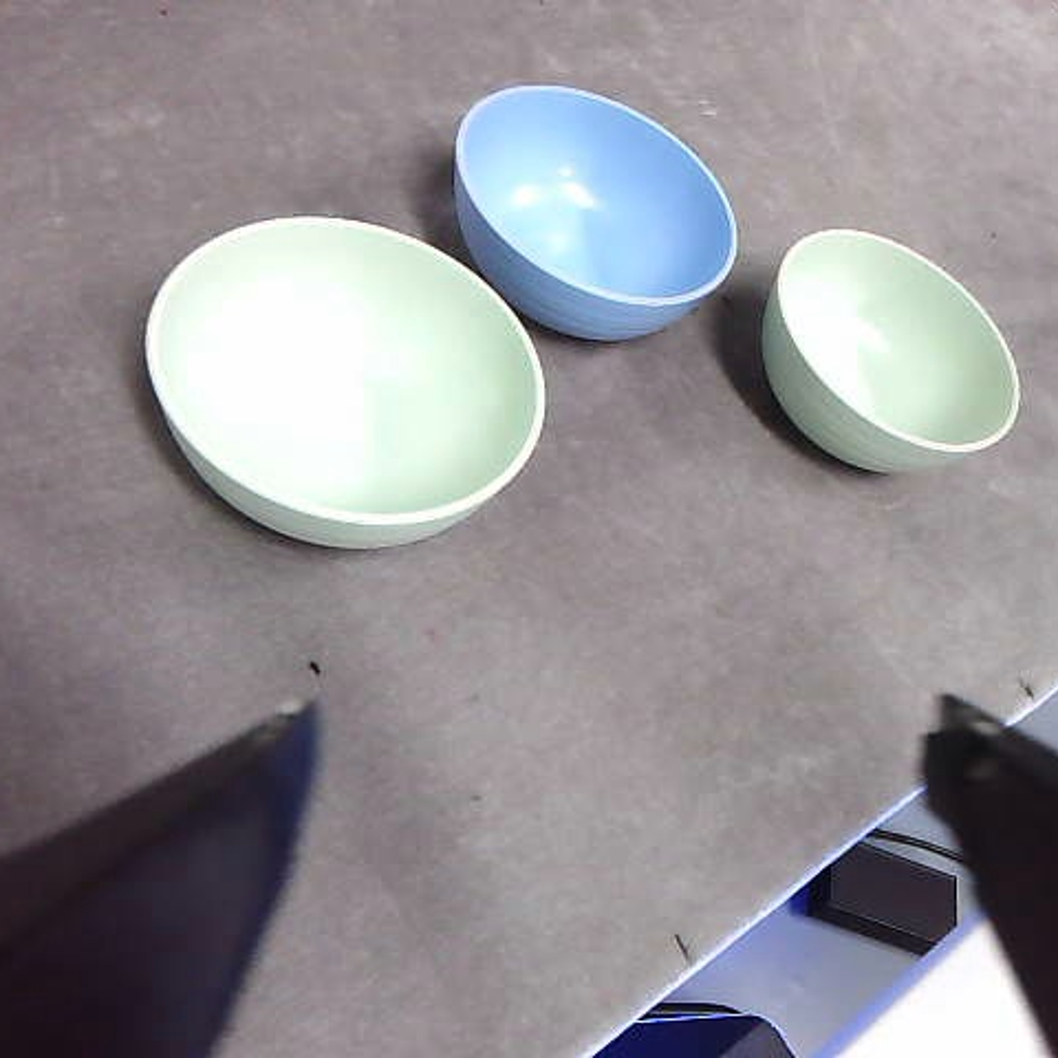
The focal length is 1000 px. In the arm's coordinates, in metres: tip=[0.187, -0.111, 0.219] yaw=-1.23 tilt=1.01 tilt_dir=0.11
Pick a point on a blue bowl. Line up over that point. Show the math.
Blue bowl: at (598, 225)
Spot straight below the gripper: (381, 1016)
Gap right in the image ≈ 0.059 m
Gap up in the image ≈ 0.372 m
Image right, in the arm's axes = (cos(yaw), sin(yaw)) = (cos(-1.23), sin(-1.23)) = (0.334, -0.942)
Image up, in the arm's axes = (-sin(yaw), cos(yaw)) = (0.942, 0.334)
Move = gap right * image right + gap up * image up = 0.059 * (0.334, -0.942) + 0.372 * (0.942, 0.334) = (0.370, 0.069) m
Target = tip + move = (0.187, -0.111) + (0.370, 0.069) = (0.557, -0.042) m
Length of the move = sqrt(0.370^2 + 0.069^2) = 0.376 m
Lined up before moving (within 0.02 m)? 0.376 >= 0.02, so no
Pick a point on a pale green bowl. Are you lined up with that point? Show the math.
Pale green bowl: at (349, 384)
Spot straight below the gripper: (381, 1016)
Gap right in the image ≈ -0.046 m
Gap up in the image ≈ 0.229 m
Image right, in the arm's axes = (cos(yaw), sin(yaw)) = (cos(-1.23), sin(-1.23)) = (0.334, -0.942)
Image up, in the arm's axes = (-sin(yaw), cos(yaw)) = (0.942, 0.334)
Move = gap right * image right + gap up * image up = -0.046 * (0.334, -0.942) + 0.229 * (0.942, 0.334) = (0.200, 0.120) m
Target = tip + move = (0.187, -0.111) + (0.200, 0.120) = (0.387, 0.009) m
Length of the move = sqrt(0.200^2 + 0.120^2) = 0.233 m
Lined up (within 0.02 m)? 0.233 >= 0.02, so no
